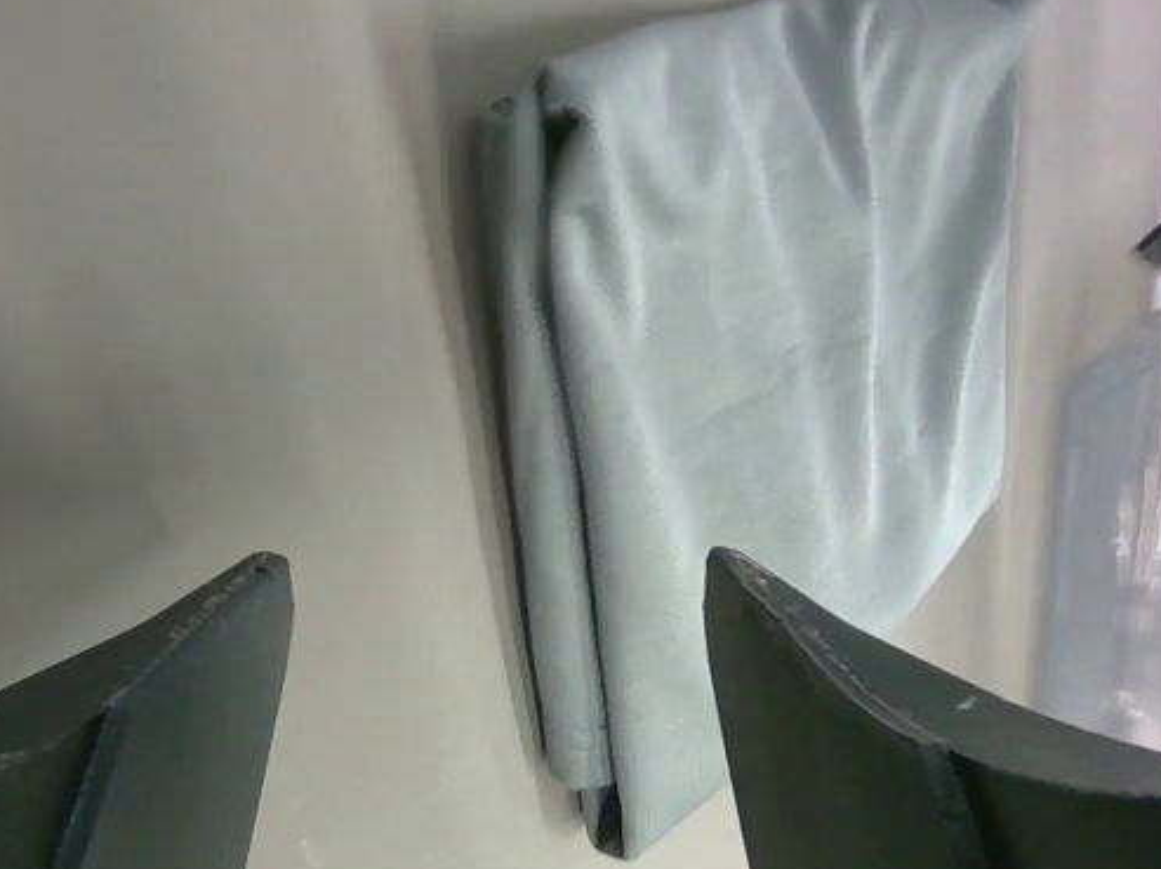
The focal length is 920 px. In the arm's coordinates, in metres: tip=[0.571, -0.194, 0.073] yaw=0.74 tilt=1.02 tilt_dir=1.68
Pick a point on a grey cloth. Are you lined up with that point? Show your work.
Grey cloth: at (750, 203)
Where the gripper would land, going straight down: (338, 533)
Offset right in the image ≈ 0.111 m
Offset up in the image ≈ 0.072 m
Image right, in the arm's axes = (cos(yaw), sin(yaw)) = (cos(0.74), sin(0.74)) = (0.738, 0.674)
Image up, in the arm's axes = (-sin(yaw), cos(yaw)) = (-0.674, 0.738)
Move = offset right × image right + offset up × image up = 0.111 × (0.738, 0.674) + 0.072 × (-0.674, 0.738) = (0.033, 0.128) m
Target = tip + move = (0.571, -0.194) + (0.033, 0.128) = (0.604, -0.066) m
Distance to move = √(0.033² + 0.128²) = 0.132 m
Lined up (within 0.02 m)? 0.132 ≥ 0.02, so no
